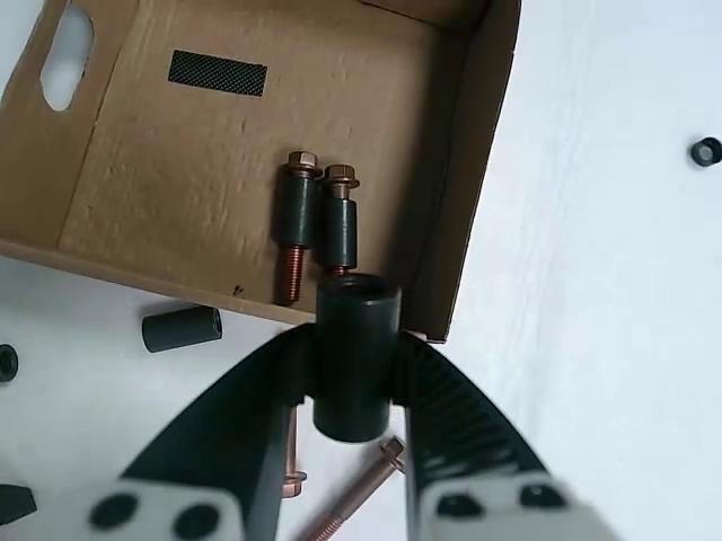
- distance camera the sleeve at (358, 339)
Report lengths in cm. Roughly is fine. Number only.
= 12
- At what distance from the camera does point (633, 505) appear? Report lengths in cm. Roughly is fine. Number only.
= 26
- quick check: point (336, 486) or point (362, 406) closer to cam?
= point (362, 406)
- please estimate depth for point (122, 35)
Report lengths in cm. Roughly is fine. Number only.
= 26
